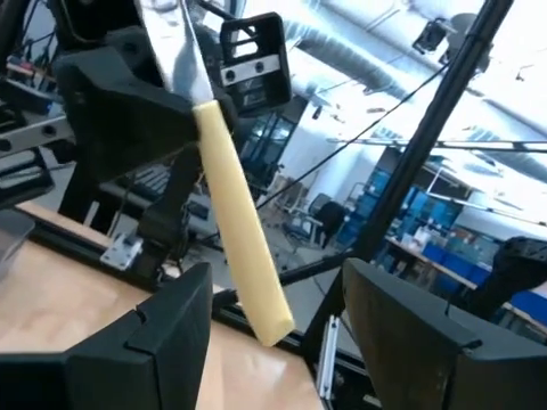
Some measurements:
Input: If you guide a person facing the camera toward the steel blade by clock directions, with 12 straight ahead, is it closer to 9 o'clock or 3 o'clock?
Output: 3 o'clock
Input: If a hand at the photo's centre reaches for the steel blade, does it go left or right?
Output: left
